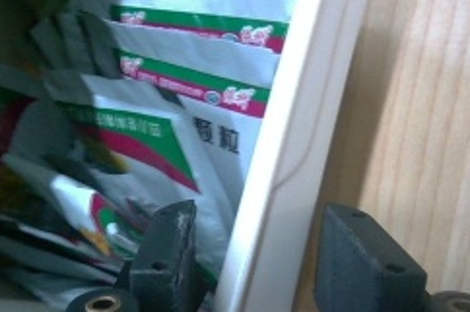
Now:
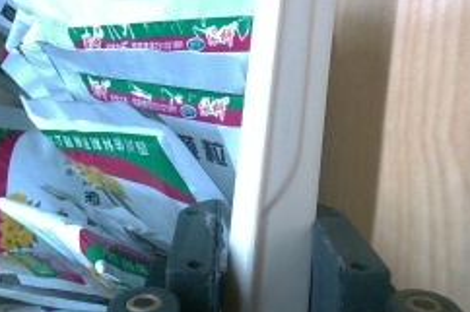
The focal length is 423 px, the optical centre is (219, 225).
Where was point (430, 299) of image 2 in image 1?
on the gripper
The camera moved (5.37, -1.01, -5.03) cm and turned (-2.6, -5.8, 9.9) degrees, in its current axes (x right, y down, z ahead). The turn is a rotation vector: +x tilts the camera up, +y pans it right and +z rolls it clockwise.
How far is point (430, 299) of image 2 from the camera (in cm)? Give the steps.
Match in image 1: it moves with the camera, so can't triangulate
Depth by eye ~ 7.1 cm
